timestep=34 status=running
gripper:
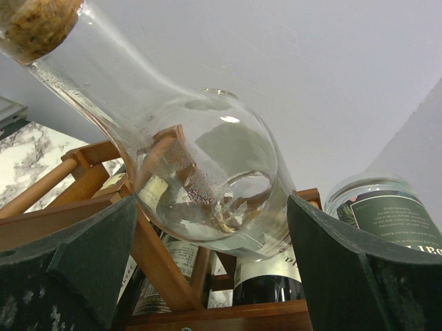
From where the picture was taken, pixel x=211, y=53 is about 500 millimeters away.
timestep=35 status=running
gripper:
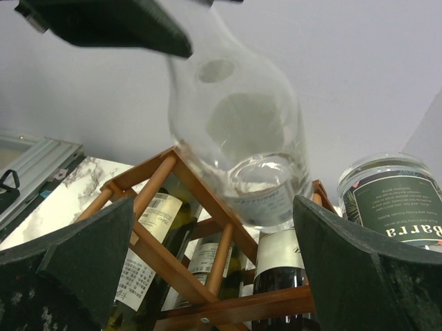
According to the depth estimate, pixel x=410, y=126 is 577 millimeters from the camera.
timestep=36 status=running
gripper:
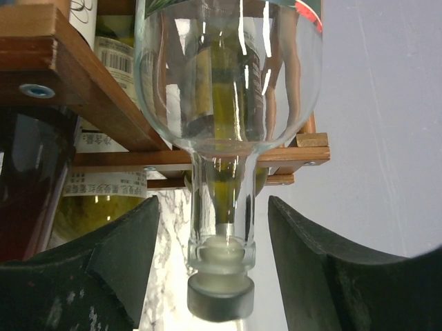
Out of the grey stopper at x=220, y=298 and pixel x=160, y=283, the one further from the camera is pixel x=160, y=283.
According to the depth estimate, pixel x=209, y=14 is 97 millimeters from the camera.
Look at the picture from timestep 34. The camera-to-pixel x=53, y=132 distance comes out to 536 millimeters.
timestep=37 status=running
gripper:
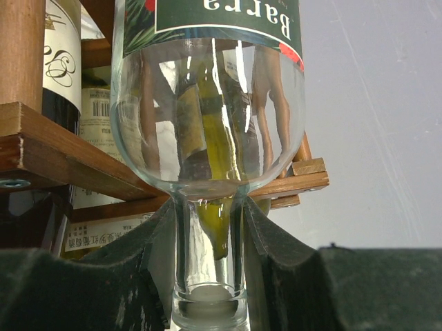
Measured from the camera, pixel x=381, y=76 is 298 millimeters away.
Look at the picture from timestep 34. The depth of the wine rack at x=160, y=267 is 175 millimeters.
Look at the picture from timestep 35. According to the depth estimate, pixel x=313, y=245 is 114 millimeters from the camera.
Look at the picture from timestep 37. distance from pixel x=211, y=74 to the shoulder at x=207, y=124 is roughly 18 millimeters
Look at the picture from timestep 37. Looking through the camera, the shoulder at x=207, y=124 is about 98 millimeters away.
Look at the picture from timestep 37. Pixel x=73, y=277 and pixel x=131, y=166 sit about 75 millimeters from each other.
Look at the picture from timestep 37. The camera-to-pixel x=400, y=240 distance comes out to 292 millimeters.
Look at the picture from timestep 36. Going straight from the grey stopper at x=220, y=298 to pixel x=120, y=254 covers 49 millimeters.
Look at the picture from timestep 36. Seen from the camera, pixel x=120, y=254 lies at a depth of 96 millimeters.
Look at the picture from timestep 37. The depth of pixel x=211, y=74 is 95 millimeters.
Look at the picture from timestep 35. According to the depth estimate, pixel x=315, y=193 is 272 millimeters from the camera.
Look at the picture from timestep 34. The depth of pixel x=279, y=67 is 515 millimeters.
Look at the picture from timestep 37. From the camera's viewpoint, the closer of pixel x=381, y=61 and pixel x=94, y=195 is pixel x=94, y=195.
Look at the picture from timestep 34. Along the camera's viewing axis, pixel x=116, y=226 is 119 millimeters out.
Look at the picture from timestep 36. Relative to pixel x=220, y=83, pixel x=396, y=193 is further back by 193 millimeters.
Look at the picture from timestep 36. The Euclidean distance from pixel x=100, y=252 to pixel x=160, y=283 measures 283 millimeters.
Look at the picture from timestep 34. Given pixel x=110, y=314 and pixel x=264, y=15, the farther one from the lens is pixel x=264, y=15.
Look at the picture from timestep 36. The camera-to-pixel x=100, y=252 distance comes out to 81 millimeters.
